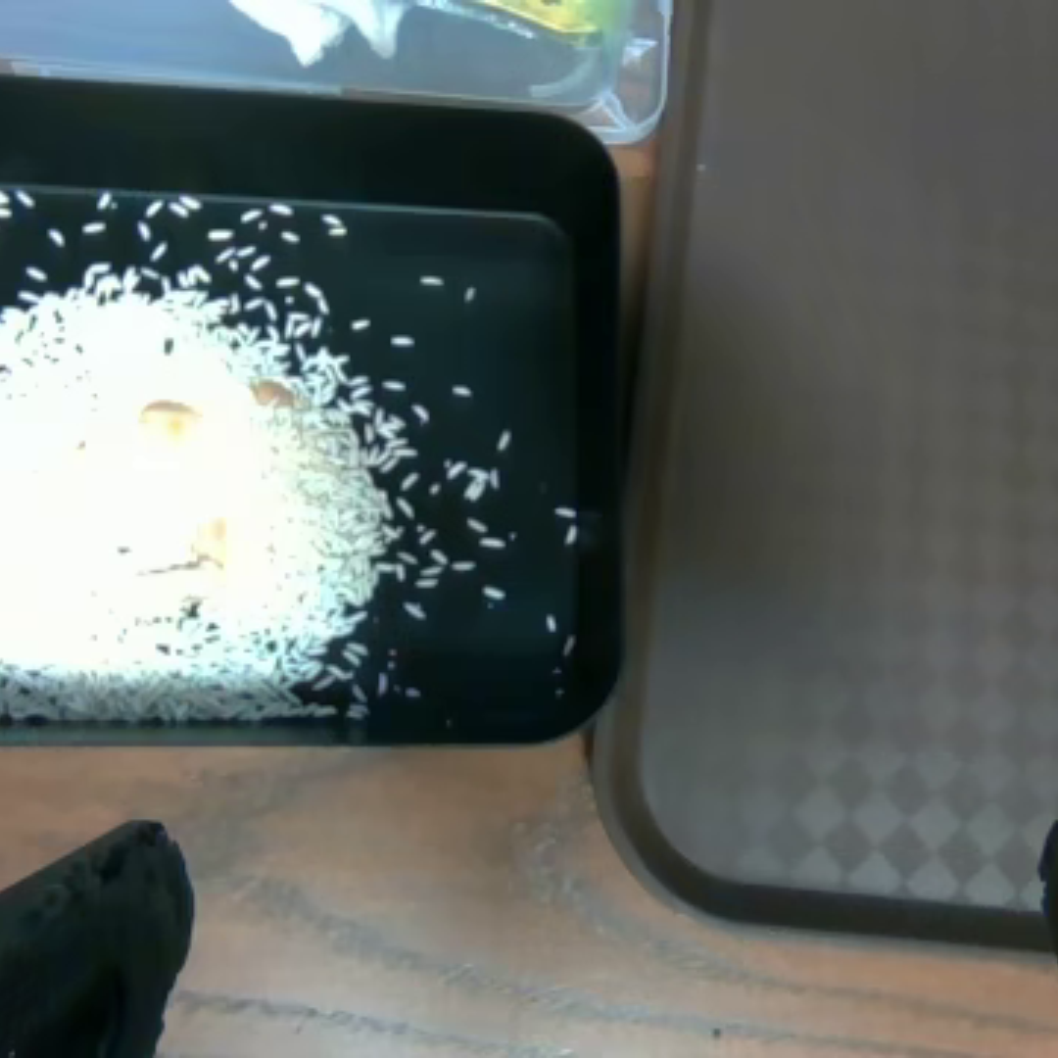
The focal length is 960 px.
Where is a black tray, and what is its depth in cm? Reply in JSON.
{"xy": [468, 192], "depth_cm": 31.6}
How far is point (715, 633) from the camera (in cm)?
29.4
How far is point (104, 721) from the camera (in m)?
0.27
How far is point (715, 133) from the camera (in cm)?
33.9
